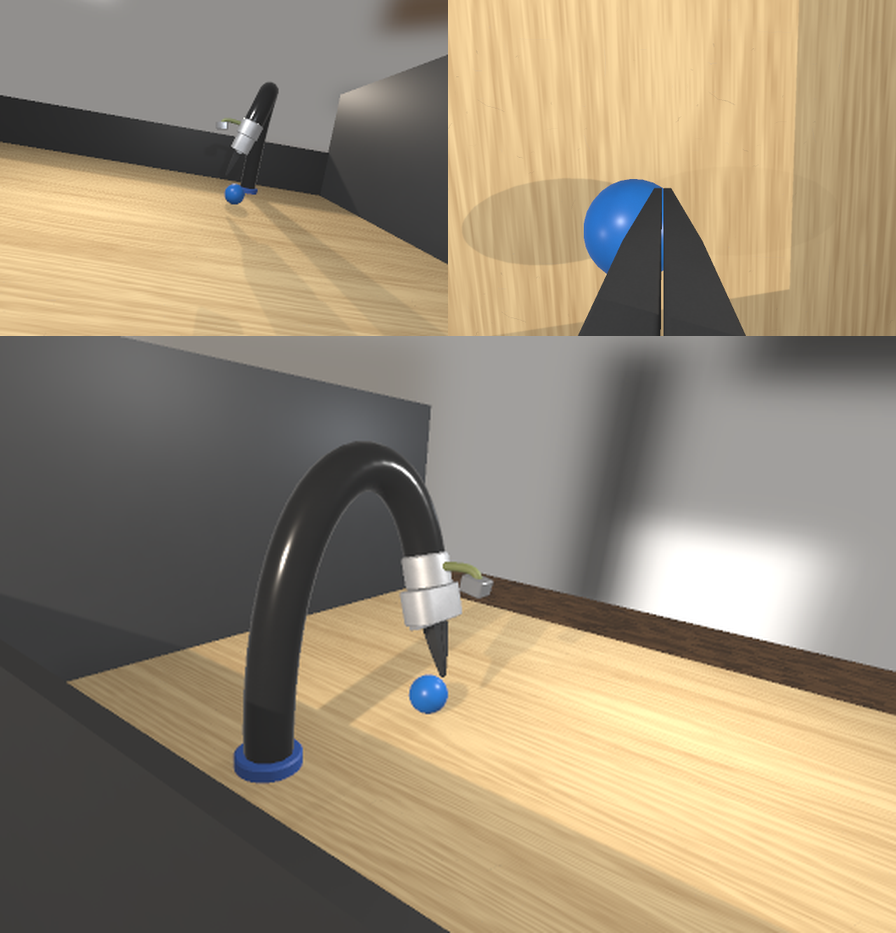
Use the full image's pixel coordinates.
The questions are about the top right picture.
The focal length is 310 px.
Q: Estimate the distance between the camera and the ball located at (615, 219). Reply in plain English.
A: From the lens, the ball located at (615, 219) is about 0.178 m away.
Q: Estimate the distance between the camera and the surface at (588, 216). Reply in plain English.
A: From the lens, the surface at (588, 216) is about 0.191 m away.
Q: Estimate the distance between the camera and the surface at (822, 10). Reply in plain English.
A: From the lens, the surface at (822, 10) is about 0.221 m away.
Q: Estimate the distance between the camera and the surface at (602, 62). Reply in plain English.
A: From the lens, the surface at (602, 62) is about 0.221 m away.
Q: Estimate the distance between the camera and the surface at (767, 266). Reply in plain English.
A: From the lens, the surface at (767, 266) is about 0.253 m away.
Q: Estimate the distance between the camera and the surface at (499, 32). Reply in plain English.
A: From the lens, the surface at (499, 32) is about 0.215 m away.
